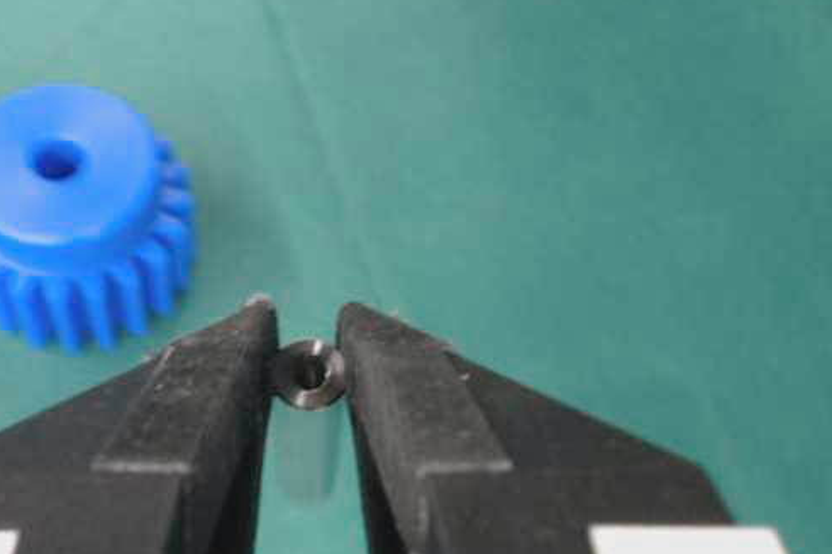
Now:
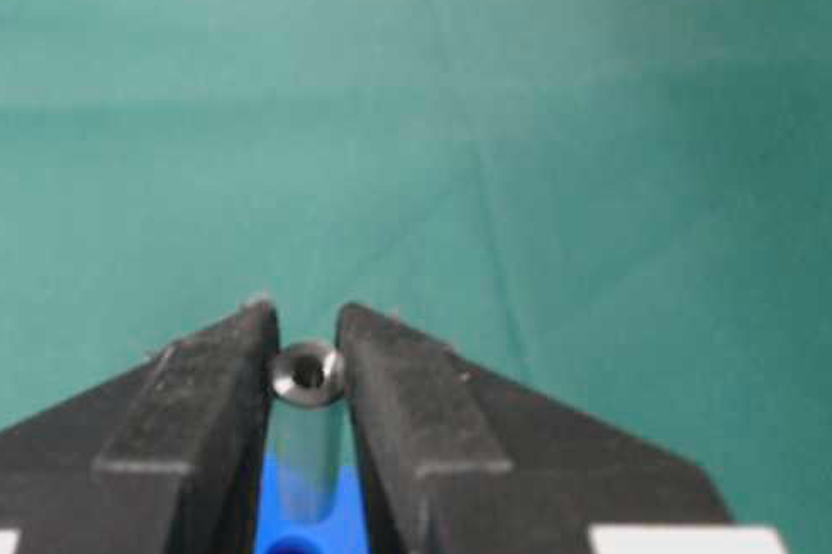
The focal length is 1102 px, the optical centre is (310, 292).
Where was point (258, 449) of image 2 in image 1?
on the gripper
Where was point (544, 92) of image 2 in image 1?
out of view
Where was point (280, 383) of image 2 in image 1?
moved
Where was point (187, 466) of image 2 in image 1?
on the gripper
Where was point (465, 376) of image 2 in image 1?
on the gripper
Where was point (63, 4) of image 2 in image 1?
out of view
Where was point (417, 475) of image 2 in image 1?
on the gripper
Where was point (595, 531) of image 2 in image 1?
on the gripper
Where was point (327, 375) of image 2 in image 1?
moved
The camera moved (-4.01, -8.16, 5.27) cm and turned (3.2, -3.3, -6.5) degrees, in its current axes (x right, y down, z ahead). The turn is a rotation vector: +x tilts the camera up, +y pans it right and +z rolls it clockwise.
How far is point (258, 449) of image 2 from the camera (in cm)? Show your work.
In image 1: it moves with the camera, so can't triangulate
Estimated depth: about 13.6 cm
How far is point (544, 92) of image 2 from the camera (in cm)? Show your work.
In image 1: out of view, so can't triangulate
Estimated depth: about 37.6 cm
